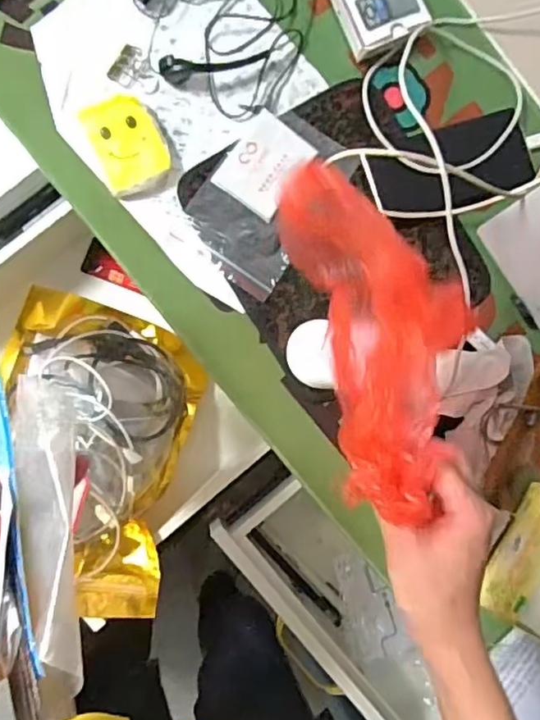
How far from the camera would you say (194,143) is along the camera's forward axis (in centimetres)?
54.1

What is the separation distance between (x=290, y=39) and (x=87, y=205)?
233mm

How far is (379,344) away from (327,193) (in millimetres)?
91

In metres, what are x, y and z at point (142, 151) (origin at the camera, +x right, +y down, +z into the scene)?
(-0.106, -0.172, 0.520)

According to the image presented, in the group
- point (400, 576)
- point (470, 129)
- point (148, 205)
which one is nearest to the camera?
point (400, 576)

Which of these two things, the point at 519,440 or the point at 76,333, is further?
the point at 76,333

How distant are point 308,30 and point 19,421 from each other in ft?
1.416

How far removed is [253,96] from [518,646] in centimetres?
54.4

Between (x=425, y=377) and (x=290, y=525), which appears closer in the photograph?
(x=425, y=377)

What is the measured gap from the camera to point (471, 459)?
0.541 metres

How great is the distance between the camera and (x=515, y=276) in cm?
55.9

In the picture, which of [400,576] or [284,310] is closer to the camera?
[400,576]

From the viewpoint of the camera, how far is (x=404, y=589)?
1.117ft

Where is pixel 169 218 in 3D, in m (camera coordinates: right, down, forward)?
(-0.087, -0.120, 0.531)

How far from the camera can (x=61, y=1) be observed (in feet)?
1.768

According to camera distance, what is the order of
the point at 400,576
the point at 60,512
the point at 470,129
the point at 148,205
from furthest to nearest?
the point at 470,129, the point at 148,205, the point at 400,576, the point at 60,512

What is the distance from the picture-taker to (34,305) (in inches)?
23.39

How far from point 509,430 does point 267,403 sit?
0.724 ft

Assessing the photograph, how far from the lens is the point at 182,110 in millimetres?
545

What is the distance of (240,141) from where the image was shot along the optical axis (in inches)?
21.30

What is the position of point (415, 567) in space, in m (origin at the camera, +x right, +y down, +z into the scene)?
(0.083, 0.119, 0.340)

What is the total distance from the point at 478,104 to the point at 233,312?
0.979ft

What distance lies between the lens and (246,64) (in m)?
0.557
